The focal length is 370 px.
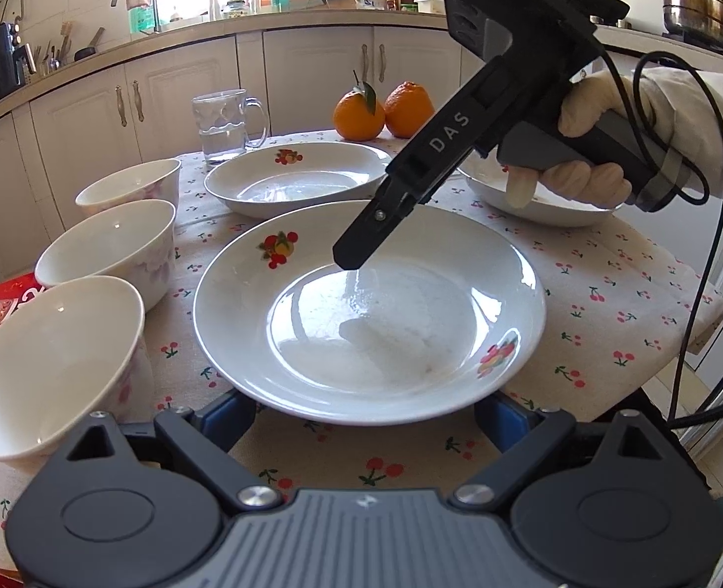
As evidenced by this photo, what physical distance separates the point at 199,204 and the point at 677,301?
0.45 m

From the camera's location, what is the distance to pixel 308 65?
105.8cm

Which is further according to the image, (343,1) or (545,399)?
(343,1)

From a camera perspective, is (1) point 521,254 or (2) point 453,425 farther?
(1) point 521,254

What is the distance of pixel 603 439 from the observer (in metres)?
0.07

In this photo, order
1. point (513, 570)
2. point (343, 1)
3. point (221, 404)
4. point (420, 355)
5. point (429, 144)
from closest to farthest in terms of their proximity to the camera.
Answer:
1. point (513, 570)
2. point (221, 404)
3. point (429, 144)
4. point (420, 355)
5. point (343, 1)

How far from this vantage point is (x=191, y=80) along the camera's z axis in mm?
943

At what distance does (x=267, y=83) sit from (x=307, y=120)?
201mm

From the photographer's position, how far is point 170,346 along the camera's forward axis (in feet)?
0.63

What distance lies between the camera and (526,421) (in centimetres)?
9.5

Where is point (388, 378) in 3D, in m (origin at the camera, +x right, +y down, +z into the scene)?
(0.012, 0.038, 0.161)

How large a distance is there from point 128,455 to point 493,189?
30.5 cm

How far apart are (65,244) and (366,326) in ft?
0.75

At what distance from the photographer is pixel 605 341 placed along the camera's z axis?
187 mm

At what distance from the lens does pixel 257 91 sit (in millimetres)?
1054

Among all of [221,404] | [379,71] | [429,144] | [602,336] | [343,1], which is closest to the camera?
[221,404]

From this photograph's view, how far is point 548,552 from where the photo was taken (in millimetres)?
41

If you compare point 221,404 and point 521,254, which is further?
point 521,254

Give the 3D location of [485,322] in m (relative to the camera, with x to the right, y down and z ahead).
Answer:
(0.064, 0.014, 0.183)

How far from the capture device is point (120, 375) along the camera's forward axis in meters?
0.10

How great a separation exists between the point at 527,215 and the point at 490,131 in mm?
157

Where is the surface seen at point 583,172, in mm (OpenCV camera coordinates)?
(121, -67, 169)

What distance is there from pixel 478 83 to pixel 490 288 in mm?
110
